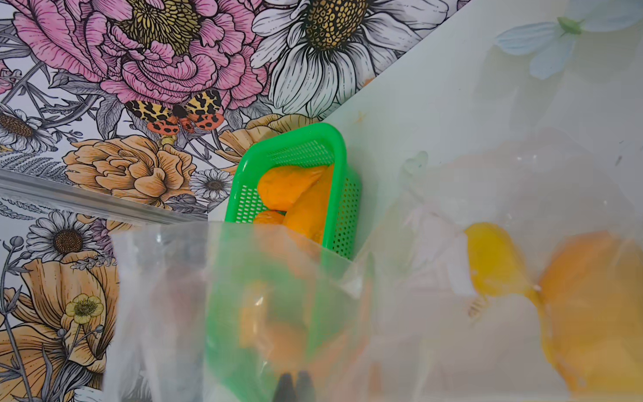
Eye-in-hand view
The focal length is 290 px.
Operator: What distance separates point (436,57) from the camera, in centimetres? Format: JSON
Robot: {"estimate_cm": 43.1}
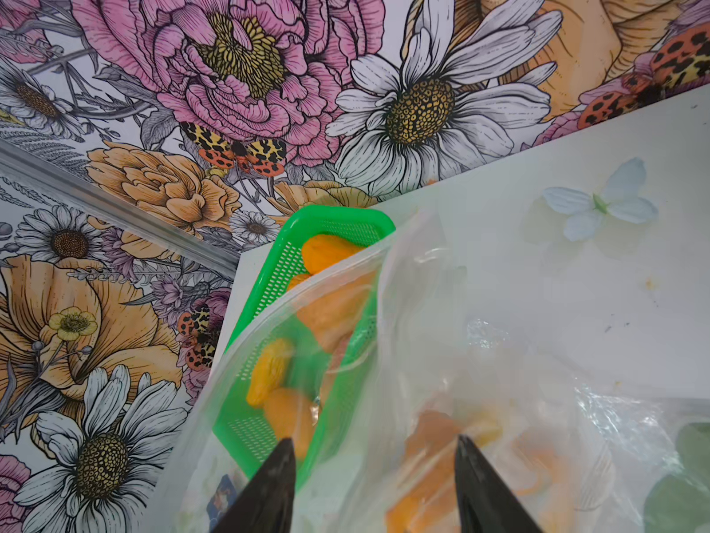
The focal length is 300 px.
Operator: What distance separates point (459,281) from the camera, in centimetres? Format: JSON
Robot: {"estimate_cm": 41.2}
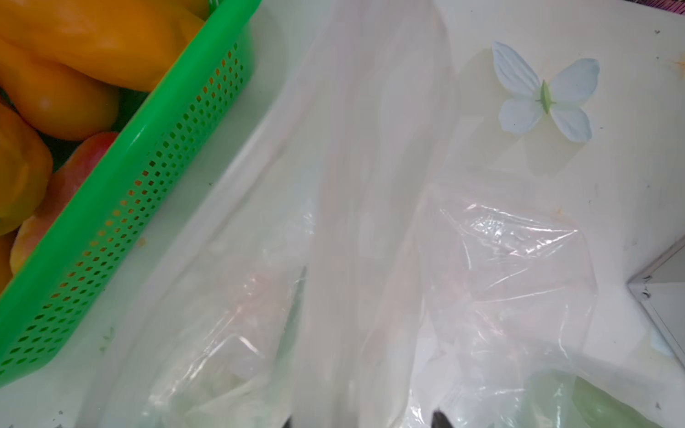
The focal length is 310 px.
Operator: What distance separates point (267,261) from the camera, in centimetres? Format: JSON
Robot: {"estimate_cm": 25.6}
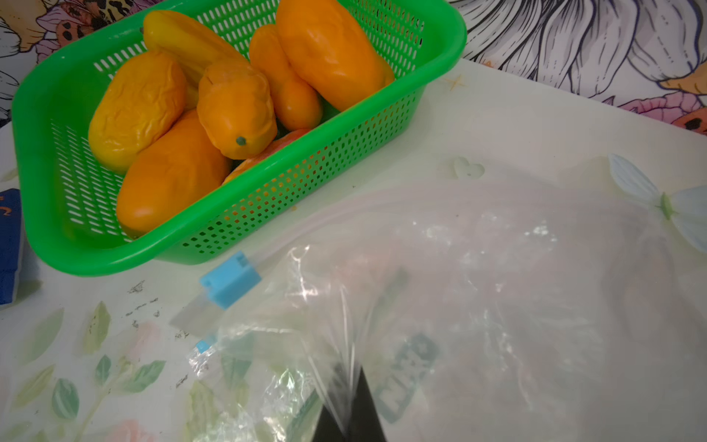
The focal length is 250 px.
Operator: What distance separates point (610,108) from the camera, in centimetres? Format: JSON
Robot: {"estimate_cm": 29.7}
